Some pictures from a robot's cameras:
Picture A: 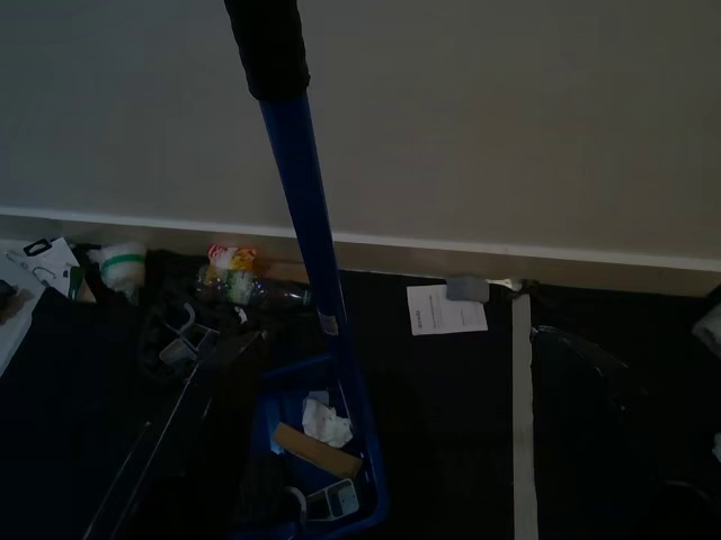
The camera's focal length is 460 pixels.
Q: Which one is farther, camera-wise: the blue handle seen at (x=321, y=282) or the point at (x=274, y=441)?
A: The point at (x=274, y=441).
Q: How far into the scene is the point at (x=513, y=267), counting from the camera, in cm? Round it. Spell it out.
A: Eighty centimetres.
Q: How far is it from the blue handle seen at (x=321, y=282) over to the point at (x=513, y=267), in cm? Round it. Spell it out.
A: Fifty-eight centimetres.
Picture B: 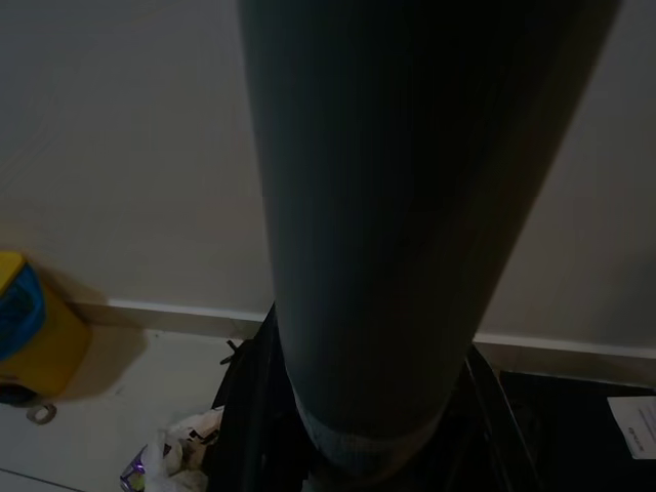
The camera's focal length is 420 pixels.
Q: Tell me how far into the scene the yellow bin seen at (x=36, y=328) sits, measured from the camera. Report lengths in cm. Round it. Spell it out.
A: Eighty-two centimetres.
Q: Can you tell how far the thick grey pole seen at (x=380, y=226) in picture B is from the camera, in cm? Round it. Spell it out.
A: Five centimetres.
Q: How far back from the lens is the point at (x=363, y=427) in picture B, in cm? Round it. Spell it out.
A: Six centimetres.
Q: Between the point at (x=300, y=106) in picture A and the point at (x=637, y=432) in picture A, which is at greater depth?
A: The point at (x=300, y=106) in picture A.
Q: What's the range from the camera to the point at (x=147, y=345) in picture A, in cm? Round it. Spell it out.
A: Eighty-one centimetres.
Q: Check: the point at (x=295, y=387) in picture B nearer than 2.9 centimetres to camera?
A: No.
